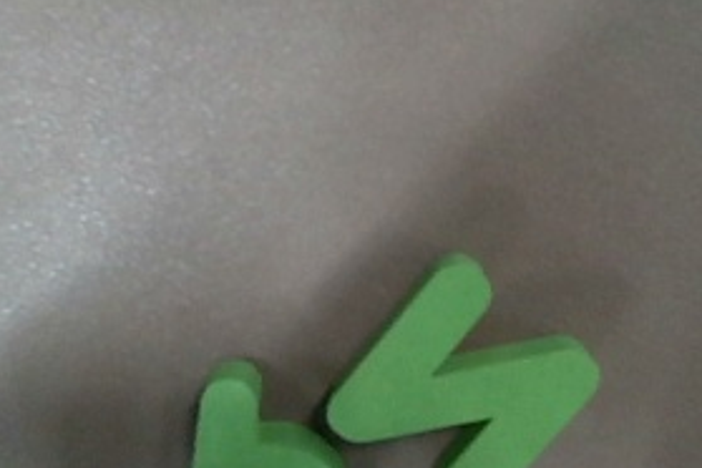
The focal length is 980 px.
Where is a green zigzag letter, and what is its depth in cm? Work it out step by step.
Location: (514, 393)
Endpoints: (386, 330), (540, 453)
Size in pixels = √((540 − 386)² + (453 − 330)²) = 197 px
Physical size ≈ 3.0 cm
Distance from the camera = focal length × physical size ÷ size in pixels = 980 × 3.0 ÷ 197 = 14.9 cm
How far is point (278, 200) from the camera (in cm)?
14.4
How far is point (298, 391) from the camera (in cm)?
15.0
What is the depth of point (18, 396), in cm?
14.9
